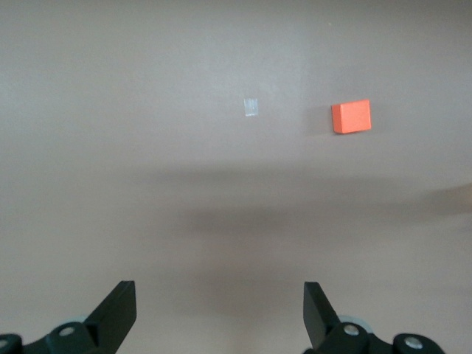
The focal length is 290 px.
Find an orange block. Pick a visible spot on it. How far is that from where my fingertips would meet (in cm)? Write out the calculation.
Where the fingertips would meet: pixel (220, 288), depth ≈ 16.4 cm
Orange block: pixel (351, 116), depth ≈ 48.3 cm
Ahead = object depth - fingertip depth = 48.3 - 16.4 = 31.9 cm
Right of the fingertips ≈ 20.2 cm
Down from the fingertips ≈ -17.1 cm
Total distance = √(ahead² + right² + down²) = √(31.9² + 20.2² + (-17.1)²) = 41.4 cm
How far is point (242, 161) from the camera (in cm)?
54.2
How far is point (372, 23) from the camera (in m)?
0.489
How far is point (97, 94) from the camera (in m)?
0.516
